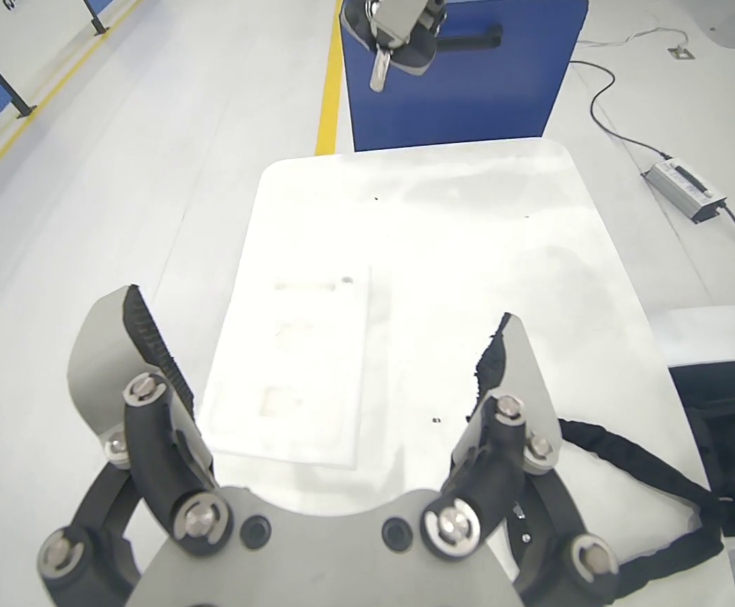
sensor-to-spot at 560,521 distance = 0.08 meters
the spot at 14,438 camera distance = 1.00 meters
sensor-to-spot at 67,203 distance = 1.60 meters
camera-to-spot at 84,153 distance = 1.82 meters
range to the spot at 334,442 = 0.37 meters
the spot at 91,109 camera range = 2.09 meters
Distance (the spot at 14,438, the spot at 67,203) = 1.26 meters
